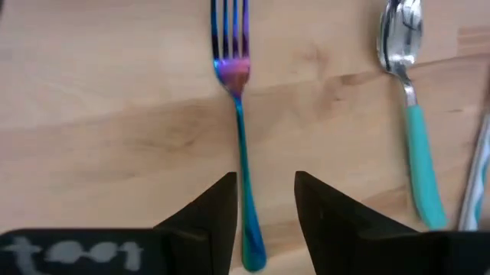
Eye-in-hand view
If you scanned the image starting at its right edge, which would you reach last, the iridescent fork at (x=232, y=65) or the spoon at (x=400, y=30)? The iridescent fork.
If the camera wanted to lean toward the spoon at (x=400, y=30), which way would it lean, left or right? Right.
